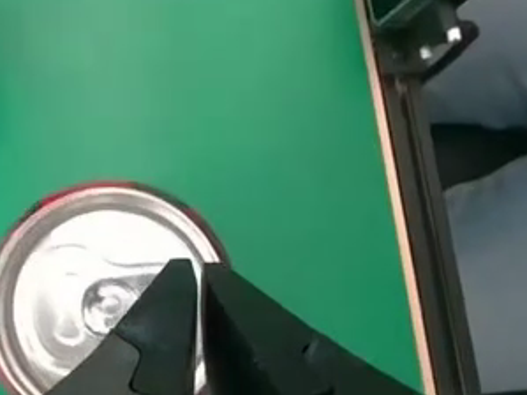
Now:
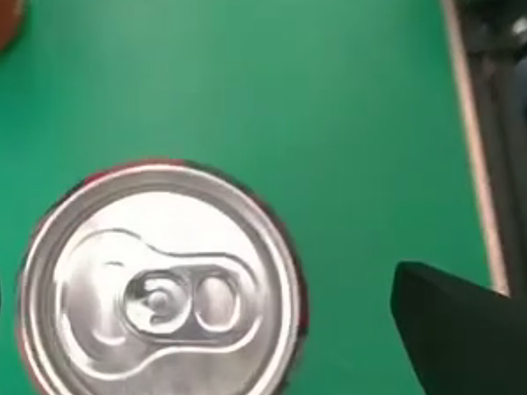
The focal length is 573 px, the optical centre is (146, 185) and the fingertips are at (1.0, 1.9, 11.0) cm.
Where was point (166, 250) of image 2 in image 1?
[116, 261]
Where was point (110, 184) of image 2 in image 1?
[64, 206]
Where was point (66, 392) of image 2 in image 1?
[31, 387]
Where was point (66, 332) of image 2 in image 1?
[31, 336]
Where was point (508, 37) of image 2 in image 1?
[415, 63]
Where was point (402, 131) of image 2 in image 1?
[326, 146]
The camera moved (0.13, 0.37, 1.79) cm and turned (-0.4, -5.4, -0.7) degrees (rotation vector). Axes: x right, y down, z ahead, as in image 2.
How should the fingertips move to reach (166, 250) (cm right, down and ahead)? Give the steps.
Match in image 1: (116, 261)
Lens distortion: small
Without the rotation = (116, 261) rotated by (0.4, 5.4, 0.7) degrees = (169, 257)
Parallax in y = 257 - 250 = 7 px, too small to triangulate
Estimated depth ≈ 10.8 cm
Right of the camera = (x - centre x) × depth / focal length = (166 - 146) × 10.8 / 573 = 0.4 cm
Down from the camera = (y - centre y) × depth / focal length = (250 - 185) × 10.8 / 573 = 1.2 cm
Offset = (right, down, depth) - fingertips = (0.4, 1.2, 10.8) - (1.0, 1.9, 11.0) = (-0.6, -0.7, -0.2) cm
If I closed now, would that point be between the fingertips? yes
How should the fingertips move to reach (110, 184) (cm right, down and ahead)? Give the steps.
Match in image 1: (64, 206)
Lens distortion: small
Without the rotation = (64, 206) rotated by (0.4, 5.4, 0.7) degrees = (118, 201)
Parallax in y = 201 - 184 = 17 px
Pixels from centre = 201 - 185 = 16 px
Depth = (focal length × move down - pixels from centre × move ahead) / parallax = (573 × 0.37 - 16 × 1.79) / 17 = (212.01 - 28.64) / 17 = 183.37 / 17 = 10.8 cm
Right of the camera = (x - centre x) × depth / focal length = (110 - 146) × 10.8 / 573 = -0.7 cm
Down from the camera = (y - centre y) × depth / focal length = (184 - 185) × 10.8 / 573 = 0.0 cm
Offset = (right, down, depth) - fingertips = (-0.7, 0.0, 10.8) - (1.0, 1.9, 11.0) = (-1.7, -1.9, -0.2) cm
If I closed now, would that point be between the fingertips? no
